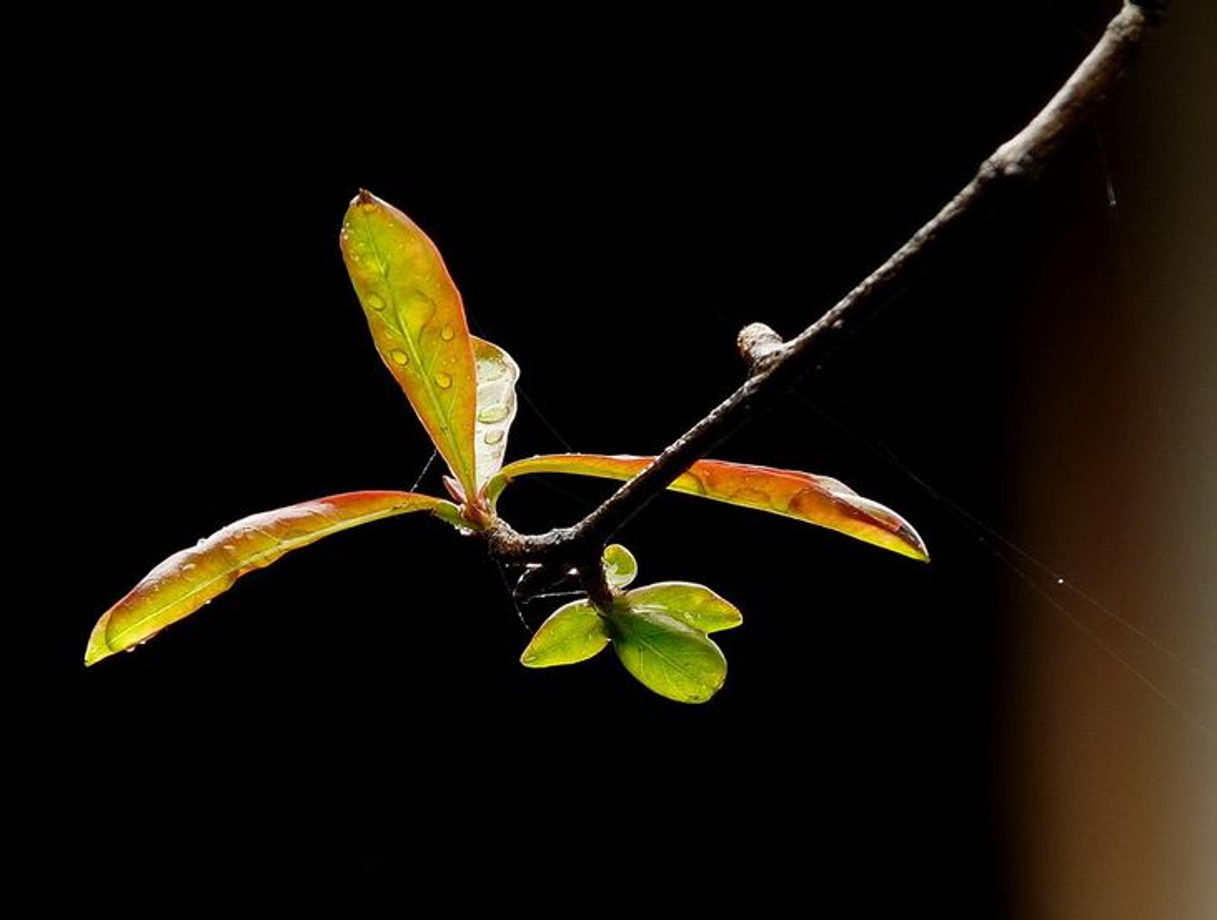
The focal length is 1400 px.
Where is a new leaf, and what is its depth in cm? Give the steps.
Position in the image: (746, 494)
Edges: (503, 468), (916, 531)
Span in the image = √((916 - 503)² + (531 - 468)²) = 418 px
Actual span ≈ 3.6 cm
Distance from the camera = focal length × actual span / span in the image = 1400 × 3.6 / 418 = 12.1 cm
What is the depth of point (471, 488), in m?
0.134
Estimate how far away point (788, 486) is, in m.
0.121
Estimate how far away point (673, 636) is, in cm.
13.0
